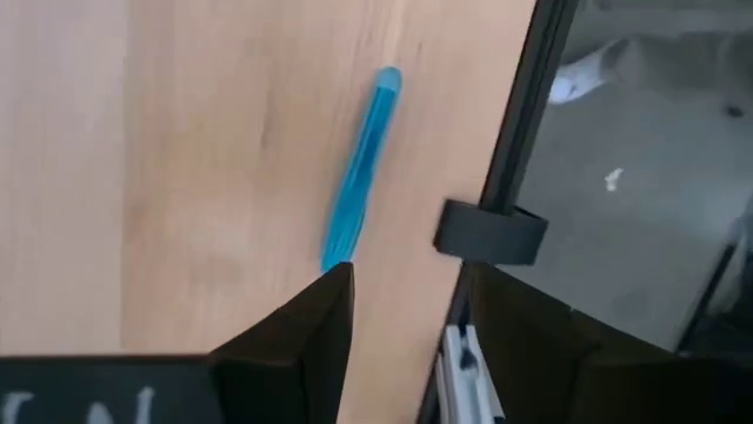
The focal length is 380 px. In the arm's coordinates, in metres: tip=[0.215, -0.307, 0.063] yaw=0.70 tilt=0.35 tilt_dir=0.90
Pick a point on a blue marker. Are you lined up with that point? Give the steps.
Blue marker: pixel (348, 212)
Where the gripper would land: (354, 221)
Error right in the image ≈ -0.003 m
Error up in the image ≈ 0.005 m
Image right, in the arm's axes = (cos(yaw), sin(yaw)) = (cos(0.70), sin(0.70)) = (0.765, 0.644)
Image up, in the arm's axes = (-sin(yaw), cos(yaw)) = (-0.644, 0.765)
Move = error right · image right + error up · image up = -0.003 · (0.765, 0.644) + 0.005 · (-0.644, 0.765) = (-0.006, 0.002) m
Target = tip + move = (0.215, -0.307) + (-0.006, 0.002) = (0.209, -0.305) m
Length of the move = √((-0.006)² + 0.002²) = 0.006 m
Lined up (within 0.02 m)? 0.006 < 0.02, so yes
